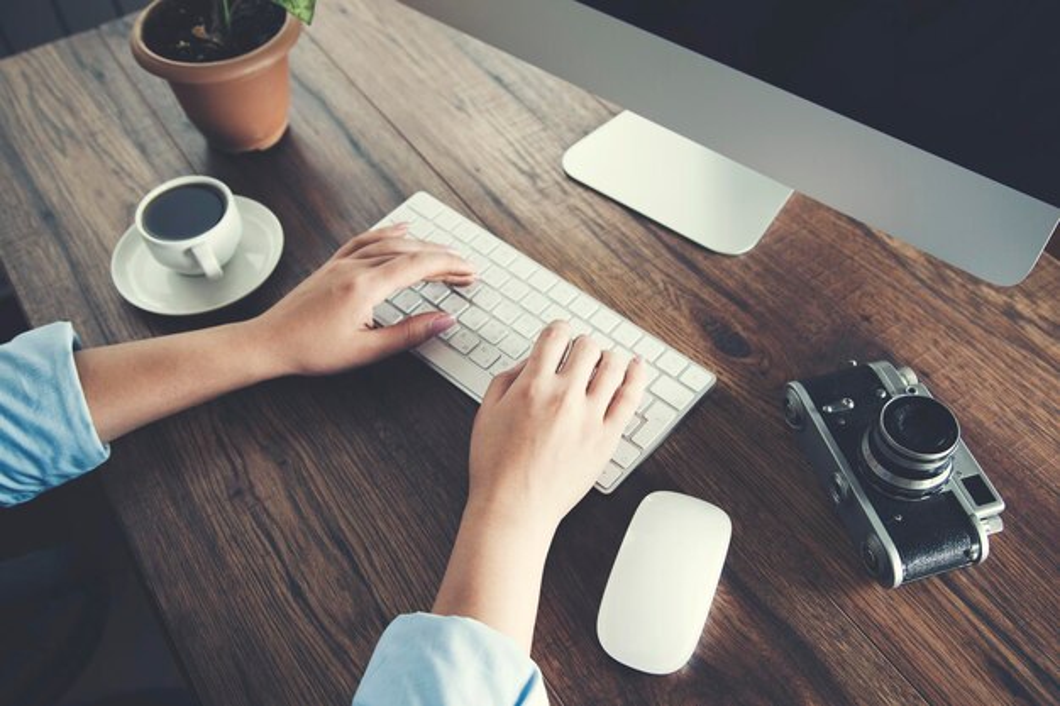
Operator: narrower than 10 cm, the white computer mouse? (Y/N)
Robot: Y
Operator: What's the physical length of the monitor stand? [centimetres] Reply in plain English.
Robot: It comes to about 16.8 cm.
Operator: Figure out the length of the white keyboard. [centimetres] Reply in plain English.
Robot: Somewhere around 25.7 cm.
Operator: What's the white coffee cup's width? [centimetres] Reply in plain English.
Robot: Close to 7.7 cm.
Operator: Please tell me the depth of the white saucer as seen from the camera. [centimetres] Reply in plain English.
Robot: The white saucer sits about 87.3 cm away.
